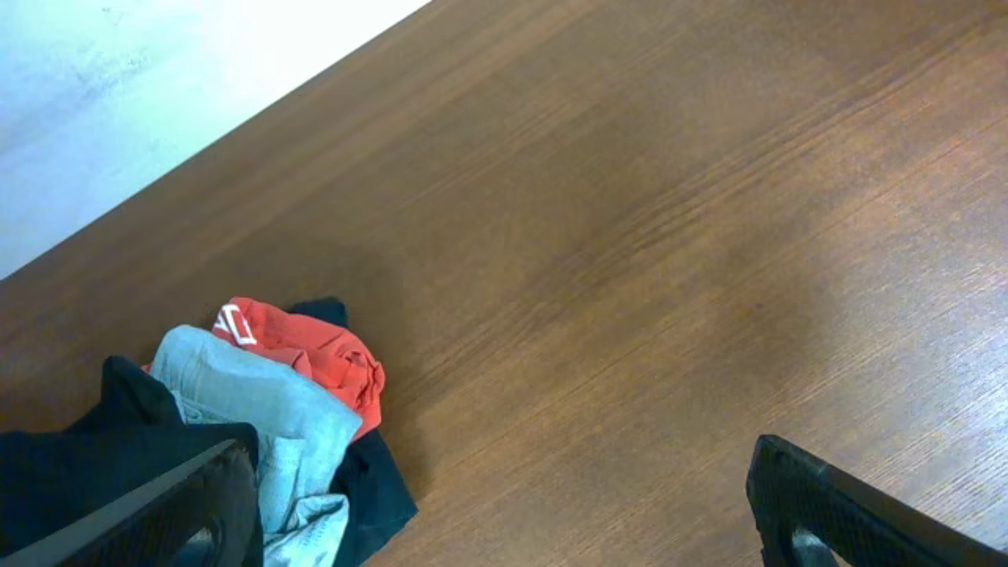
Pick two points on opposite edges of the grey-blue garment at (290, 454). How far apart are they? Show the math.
Actual size ≈ 16.8 cm
Edges: (220, 339), (341, 536)
Size in pixels = √((341 − 220)² + (536 − 339)²) = 231 px
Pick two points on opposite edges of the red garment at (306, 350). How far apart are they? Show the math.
Actual size ≈ 16.2 cm
Edges: (234, 298), (379, 404)
Size in pixels = √((379 − 234)² + (404 − 298)²) = 180 px
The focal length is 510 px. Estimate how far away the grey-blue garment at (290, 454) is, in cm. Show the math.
Depth = focal length × actual size / size in pixels = 510 × 16.8 / 231 = 37.1 cm
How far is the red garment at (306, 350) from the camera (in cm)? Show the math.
Depth = focal length × actual size / size in pixels = 510 × 16.2 / 180 = 45.9 cm
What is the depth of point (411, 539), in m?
0.422
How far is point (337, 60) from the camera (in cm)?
61.8
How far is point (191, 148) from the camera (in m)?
0.609
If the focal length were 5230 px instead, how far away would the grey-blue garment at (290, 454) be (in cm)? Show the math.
Depth = focal length × actual size / size in pixels = 5230 × 16.8 / 231 = 380.4 cm
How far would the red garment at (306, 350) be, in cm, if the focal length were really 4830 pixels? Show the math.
Depth = focal length × actual size / size in pixels = 4830 × 16.2 / 180 = 434.7 cm
